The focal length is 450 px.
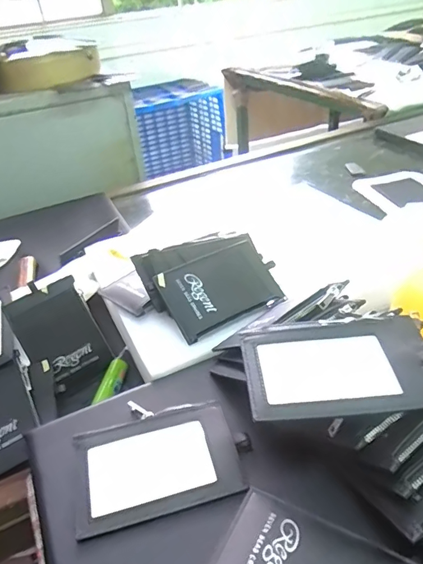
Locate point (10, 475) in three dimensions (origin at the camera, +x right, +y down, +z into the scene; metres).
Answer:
(-0.169, 0.162, 0.374)

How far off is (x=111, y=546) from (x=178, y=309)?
0.20 m

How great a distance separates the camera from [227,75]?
1.59 meters

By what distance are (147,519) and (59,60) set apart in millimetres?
931

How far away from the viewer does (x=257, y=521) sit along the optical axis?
26.5cm

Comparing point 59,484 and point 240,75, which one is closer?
point 59,484

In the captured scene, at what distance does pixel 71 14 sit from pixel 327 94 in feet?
4.96

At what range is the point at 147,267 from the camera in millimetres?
430

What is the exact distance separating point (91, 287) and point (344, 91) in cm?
92.2

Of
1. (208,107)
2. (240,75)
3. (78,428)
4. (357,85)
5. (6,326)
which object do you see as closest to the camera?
(78,428)

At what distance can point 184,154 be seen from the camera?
2388mm

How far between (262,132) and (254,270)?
1.50 metres

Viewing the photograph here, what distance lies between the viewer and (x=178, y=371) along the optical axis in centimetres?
38.0

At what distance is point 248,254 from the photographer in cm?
44.7

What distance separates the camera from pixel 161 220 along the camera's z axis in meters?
0.61

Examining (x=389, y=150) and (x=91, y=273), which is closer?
(x=91, y=273)

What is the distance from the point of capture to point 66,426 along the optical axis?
0.34 m

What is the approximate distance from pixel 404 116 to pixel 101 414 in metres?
1.01

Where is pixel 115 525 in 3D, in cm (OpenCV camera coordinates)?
(-5.9, 14.9, 27.3)

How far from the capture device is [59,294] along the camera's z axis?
1.483ft

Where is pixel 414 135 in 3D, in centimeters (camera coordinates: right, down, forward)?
(41.4, -30.0, 91.0)

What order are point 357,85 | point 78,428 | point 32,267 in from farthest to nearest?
point 357,85
point 32,267
point 78,428
